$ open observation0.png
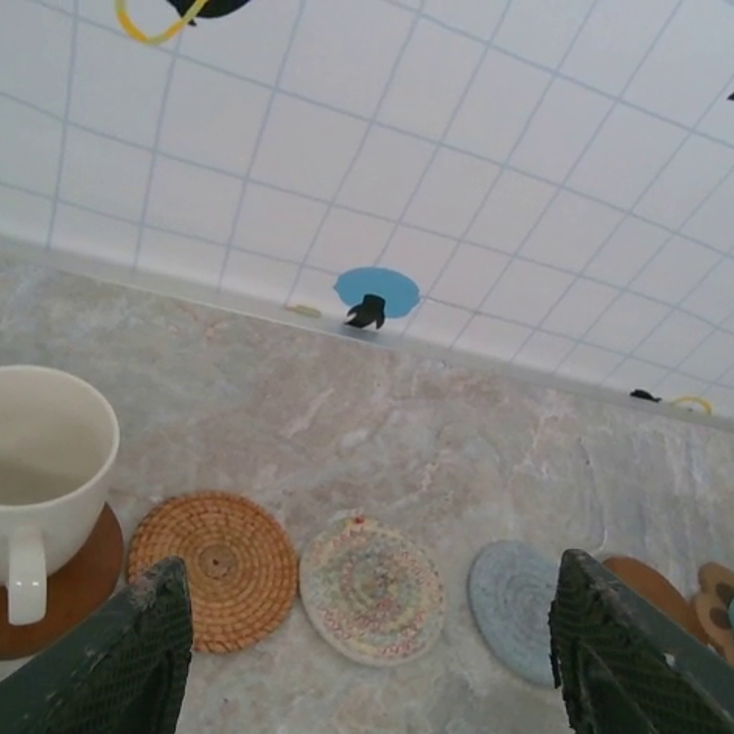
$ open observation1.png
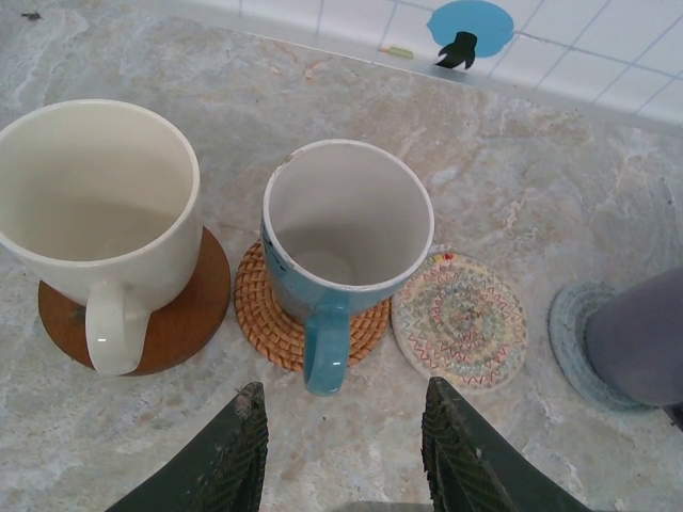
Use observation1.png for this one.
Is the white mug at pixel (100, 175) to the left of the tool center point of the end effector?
yes
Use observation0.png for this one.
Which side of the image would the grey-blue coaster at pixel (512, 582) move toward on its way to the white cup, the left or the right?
left
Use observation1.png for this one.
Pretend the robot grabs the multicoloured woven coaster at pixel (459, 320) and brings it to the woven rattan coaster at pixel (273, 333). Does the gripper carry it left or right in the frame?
left
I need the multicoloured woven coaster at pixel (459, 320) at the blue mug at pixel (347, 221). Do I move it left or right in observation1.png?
left
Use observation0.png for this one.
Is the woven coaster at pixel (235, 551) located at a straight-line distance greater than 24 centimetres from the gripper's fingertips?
yes
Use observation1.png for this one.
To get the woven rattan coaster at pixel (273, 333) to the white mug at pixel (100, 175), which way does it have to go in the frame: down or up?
up
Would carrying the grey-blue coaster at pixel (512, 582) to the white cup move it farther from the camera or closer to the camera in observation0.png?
closer
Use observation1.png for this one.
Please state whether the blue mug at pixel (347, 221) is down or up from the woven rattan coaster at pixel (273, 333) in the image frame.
up
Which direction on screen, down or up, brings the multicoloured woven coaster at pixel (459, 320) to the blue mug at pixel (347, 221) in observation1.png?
up
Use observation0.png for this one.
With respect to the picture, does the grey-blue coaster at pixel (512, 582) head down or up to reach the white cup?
up
